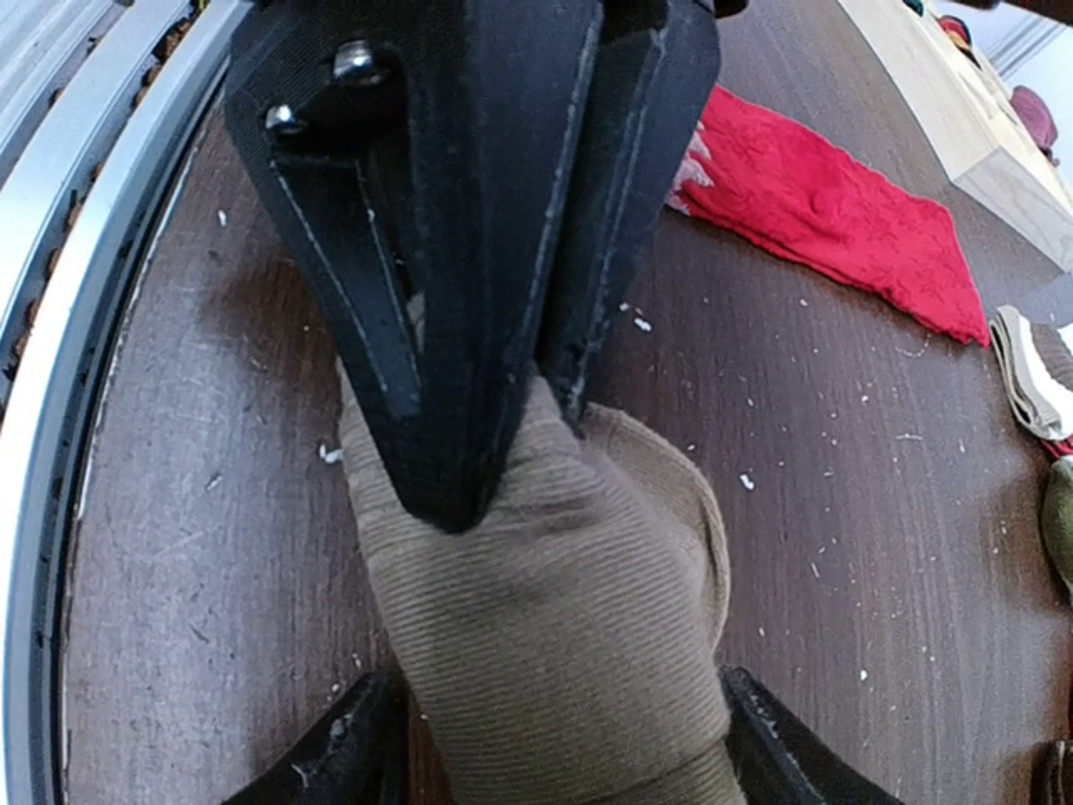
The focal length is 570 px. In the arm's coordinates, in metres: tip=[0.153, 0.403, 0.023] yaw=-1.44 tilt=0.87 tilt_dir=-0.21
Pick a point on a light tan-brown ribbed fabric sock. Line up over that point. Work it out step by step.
Light tan-brown ribbed fabric sock: pixel (554, 629)
Going straight down, the gripper lands at: (552, 703)
Gap right in the image ≈ -0.010 m
Gap up in the image ≈ 0.014 m
Image right, in the arm's axes = (cos(yaw), sin(yaw)) = (cos(-1.44), sin(-1.44)) = (0.130, -0.991)
Image up, in the arm's axes = (-sin(yaw), cos(yaw)) = (0.991, 0.130)
Move = gap right · image right + gap up · image up = -0.010 · (0.130, -0.991) + 0.014 · (0.991, 0.130) = (0.013, 0.012) m
Target = tip + move = (0.153, 0.403) + (0.013, 0.012) = (0.166, 0.415) m
Length of the move = √(0.013² + 0.012²) = 0.018 m
Lined up before the move (within 0.02 m)? 0.018 < 0.02, so yes
